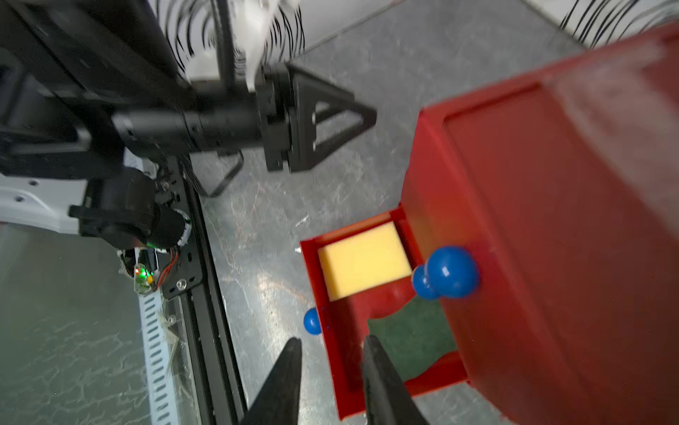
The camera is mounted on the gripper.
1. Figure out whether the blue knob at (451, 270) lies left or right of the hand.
Should be right.
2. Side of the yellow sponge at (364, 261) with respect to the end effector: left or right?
Right, judging by the image.
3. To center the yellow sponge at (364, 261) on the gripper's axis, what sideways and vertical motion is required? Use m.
You'd move 0.041 m right and 0.119 m down.
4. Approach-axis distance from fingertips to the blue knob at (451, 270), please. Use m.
Estimated 0.053 m.
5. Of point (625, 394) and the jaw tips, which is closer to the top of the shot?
The jaw tips are closer to the top edge than point (625, 394).
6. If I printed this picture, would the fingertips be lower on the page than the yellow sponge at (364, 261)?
Yes.
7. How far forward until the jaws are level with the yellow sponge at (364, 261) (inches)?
8.1 in or so.
